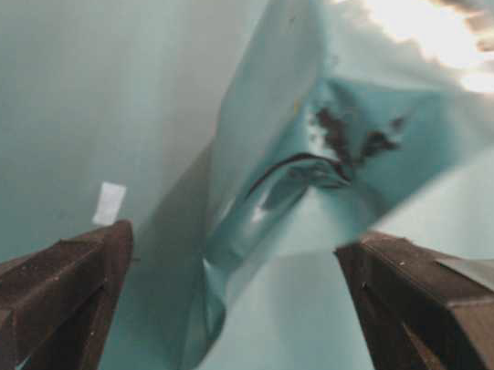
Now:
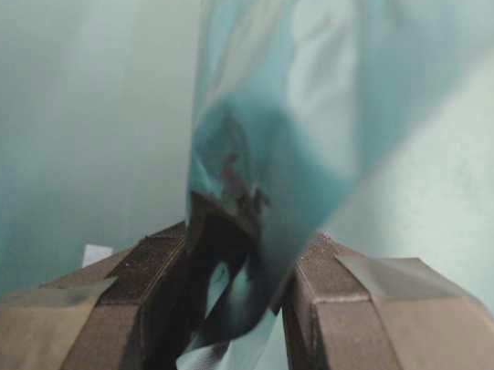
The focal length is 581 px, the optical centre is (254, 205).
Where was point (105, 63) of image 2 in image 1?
[148, 53]
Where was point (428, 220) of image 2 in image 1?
[410, 214]
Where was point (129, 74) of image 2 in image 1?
[168, 65]
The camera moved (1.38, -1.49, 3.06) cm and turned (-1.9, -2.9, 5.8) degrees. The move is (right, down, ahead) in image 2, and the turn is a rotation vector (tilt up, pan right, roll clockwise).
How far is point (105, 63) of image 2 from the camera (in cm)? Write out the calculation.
In image 1: (148, 53)
Lens distortion: small
With the camera's turn undone = (148, 53) rotated by (1.9, 2.9, -5.8) degrees = (162, 44)
Parallax in x = 162 - 105 = 57 px
Pixels from centre = 162 - 254 = -92 px
Depth = (focal length × move right - pixels from centre × move ahead) / parallax = (581 × 1.38 - (-92) × 3.06) / 57 = (801.78 - (-281.52)) / 57 = 1083.3 / 57 = 19.0 cm
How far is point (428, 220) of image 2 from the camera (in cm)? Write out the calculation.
In image 1: (410, 214)
Lens distortion: small
With the camera's turn undone = (410, 214) rotated by (1.9, 2.9, -5.8) degrees = (441, 177)
Parallax in y = 177 - 220 = -43 px
Pixels from centre = 177 - 205 = -28 px
Depth = (focal length × move down - pixels from centre × move ahead) / parallax = (581 × (-1.49) - (-28) × 3.06) / (-43) = (-865.69 - (-85.68)) / (-43) = -780.01 / (-43) = 18.1 cm
